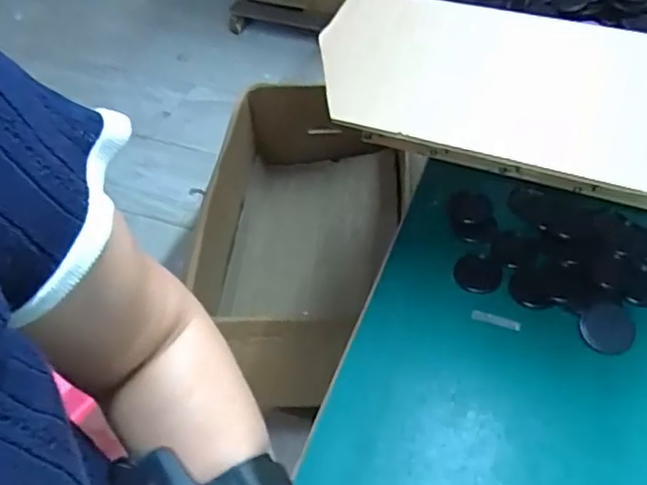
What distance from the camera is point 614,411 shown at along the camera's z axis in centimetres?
53.2

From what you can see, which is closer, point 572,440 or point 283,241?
point 572,440

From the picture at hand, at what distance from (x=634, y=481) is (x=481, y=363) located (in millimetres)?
161

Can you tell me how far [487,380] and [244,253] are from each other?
979 mm

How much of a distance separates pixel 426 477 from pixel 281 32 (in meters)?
2.00

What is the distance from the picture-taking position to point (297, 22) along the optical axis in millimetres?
2170

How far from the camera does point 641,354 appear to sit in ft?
1.83

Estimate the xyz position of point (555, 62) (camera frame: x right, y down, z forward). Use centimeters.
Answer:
(23.7, -18.4, 59.5)

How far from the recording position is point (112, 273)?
0.28 meters

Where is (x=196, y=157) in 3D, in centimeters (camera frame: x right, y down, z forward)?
(-40.0, -26.9, 186.5)

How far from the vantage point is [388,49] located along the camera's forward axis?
66.9 centimetres

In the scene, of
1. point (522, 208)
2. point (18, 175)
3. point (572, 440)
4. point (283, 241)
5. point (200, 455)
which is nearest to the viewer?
point (18, 175)

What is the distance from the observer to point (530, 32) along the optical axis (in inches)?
22.56

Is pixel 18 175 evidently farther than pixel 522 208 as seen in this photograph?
No

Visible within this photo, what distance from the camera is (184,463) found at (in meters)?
0.30

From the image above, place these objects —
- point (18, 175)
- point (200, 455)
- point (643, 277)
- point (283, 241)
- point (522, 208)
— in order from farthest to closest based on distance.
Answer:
point (283, 241)
point (522, 208)
point (643, 277)
point (200, 455)
point (18, 175)

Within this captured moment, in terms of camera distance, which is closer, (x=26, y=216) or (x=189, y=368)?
(x=26, y=216)

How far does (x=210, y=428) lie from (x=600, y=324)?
1.415 ft

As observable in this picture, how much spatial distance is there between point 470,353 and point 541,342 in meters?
0.07

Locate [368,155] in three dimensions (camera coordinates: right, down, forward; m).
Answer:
(0.112, -0.216, 1.461)

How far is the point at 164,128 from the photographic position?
2.03 metres

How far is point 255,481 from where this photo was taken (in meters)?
0.31

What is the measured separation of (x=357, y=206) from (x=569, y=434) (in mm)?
936
